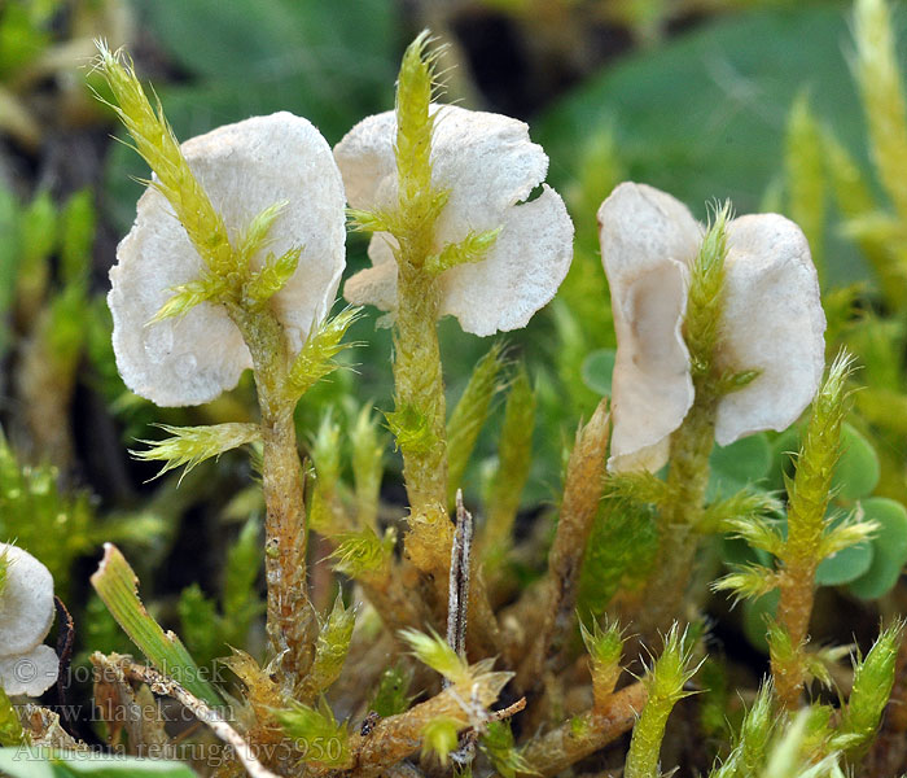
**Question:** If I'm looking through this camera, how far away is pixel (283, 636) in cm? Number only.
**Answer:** 4.7

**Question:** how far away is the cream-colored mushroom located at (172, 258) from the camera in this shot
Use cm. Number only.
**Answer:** 4.5

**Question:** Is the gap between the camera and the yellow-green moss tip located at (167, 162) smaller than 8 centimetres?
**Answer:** yes

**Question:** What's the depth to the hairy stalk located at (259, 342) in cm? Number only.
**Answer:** 4.6

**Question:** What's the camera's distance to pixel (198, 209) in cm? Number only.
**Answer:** 4.4

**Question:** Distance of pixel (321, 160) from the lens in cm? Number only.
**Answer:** 4.4

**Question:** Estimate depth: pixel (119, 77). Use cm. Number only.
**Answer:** 4.4

